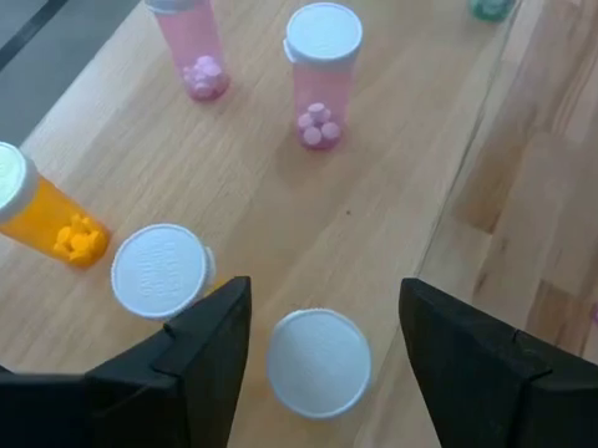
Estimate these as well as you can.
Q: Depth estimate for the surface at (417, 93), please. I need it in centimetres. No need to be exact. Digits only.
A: 21
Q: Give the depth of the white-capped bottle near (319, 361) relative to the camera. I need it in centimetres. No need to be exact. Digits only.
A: 10
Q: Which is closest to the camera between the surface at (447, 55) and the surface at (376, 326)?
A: surface at (376, 326)
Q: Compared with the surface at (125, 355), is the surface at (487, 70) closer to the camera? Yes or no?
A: No
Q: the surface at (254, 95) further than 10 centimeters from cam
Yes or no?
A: Yes
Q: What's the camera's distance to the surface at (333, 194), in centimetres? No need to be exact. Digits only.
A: 19
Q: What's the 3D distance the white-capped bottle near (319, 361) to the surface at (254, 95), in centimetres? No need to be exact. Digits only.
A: 15
